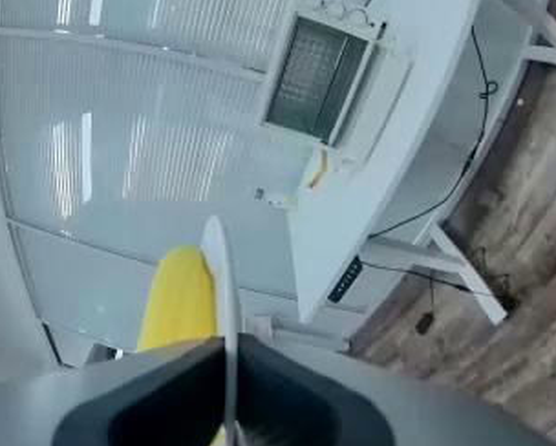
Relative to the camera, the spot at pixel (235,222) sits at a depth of 132.4 centimeters.
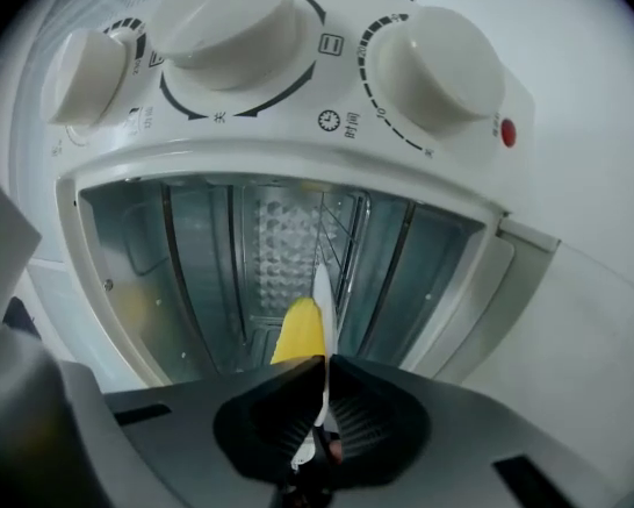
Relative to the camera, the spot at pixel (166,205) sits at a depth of 10.6 centimeters.
